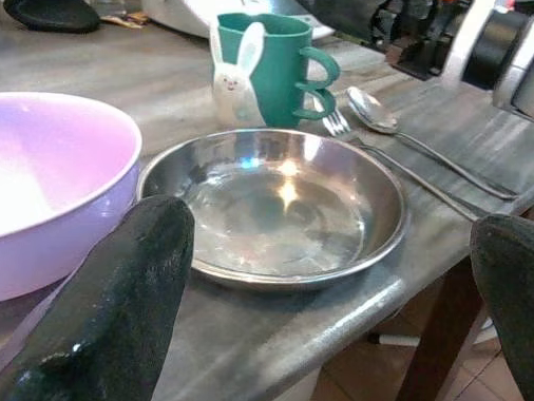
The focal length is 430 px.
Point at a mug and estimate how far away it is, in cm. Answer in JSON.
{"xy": [261, 52], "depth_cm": 29.7}
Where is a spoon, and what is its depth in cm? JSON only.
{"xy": [376, 117], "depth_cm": 39.8}
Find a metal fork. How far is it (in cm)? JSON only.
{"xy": [338, 126], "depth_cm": 38.3}
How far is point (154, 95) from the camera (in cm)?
42.3
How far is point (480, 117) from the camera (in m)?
0.457
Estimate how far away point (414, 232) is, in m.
0.275
